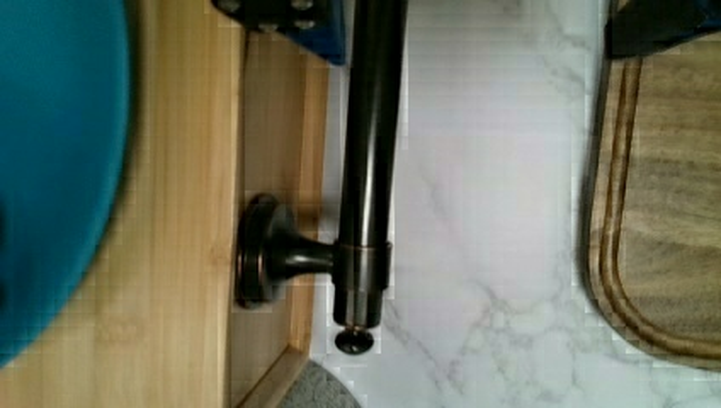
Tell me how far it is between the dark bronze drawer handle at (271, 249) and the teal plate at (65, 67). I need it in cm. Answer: Just about 10.0 cm.
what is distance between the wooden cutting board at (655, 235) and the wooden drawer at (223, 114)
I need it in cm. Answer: roughly 22.1 cm
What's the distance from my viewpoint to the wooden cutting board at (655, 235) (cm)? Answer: Estimated at 27.0 cm.
